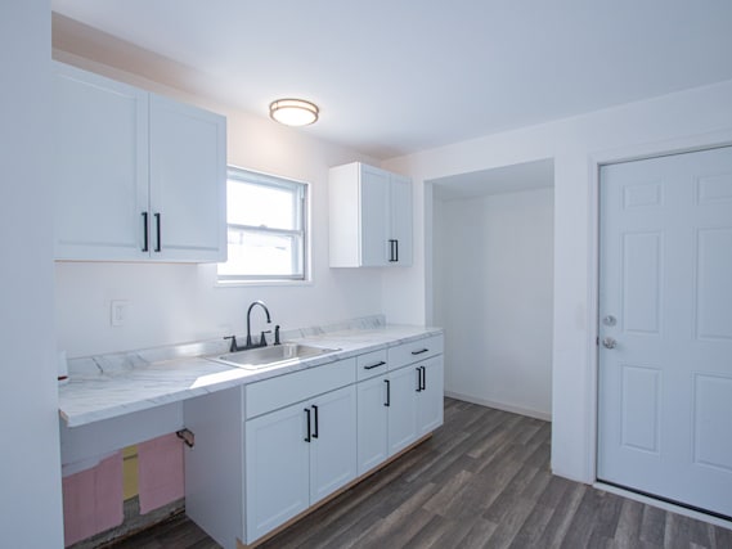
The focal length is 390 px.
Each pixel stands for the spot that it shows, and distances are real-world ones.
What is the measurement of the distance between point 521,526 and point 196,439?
1.84m

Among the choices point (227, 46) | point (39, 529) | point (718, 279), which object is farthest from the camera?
point (718, 279)

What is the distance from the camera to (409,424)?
2901 millimetres

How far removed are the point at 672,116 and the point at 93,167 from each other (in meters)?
3.07

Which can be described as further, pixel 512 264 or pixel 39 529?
pixel 512 264

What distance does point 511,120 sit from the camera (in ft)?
9.01

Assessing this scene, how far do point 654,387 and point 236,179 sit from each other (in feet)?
9.74

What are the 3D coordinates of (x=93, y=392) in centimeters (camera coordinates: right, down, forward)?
(-110, 48, 157)

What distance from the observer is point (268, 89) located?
7.36 ft

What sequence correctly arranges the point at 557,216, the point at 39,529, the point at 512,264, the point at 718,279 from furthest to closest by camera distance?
1. the point at 512,264
2. the point at 557,216
3. the point at 718,279
4. the point at 39,529

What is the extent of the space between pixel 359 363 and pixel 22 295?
1685 mm

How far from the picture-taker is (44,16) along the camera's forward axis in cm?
126

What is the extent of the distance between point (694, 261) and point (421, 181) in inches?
77.7

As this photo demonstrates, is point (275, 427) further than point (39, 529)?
Yes

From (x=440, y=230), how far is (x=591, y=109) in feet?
6.53

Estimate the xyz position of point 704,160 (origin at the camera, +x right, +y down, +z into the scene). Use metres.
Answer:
(1.97, -0.67, 2.32)

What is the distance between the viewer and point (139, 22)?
163cm

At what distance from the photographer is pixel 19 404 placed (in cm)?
121

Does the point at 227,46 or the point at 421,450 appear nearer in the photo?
the point at 227,46

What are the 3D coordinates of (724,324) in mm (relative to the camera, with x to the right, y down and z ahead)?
(2043, 286, 2275)

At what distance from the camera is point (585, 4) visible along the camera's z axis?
156 cm

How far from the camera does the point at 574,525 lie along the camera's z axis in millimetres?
2181

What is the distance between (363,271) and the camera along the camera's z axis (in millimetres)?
3518
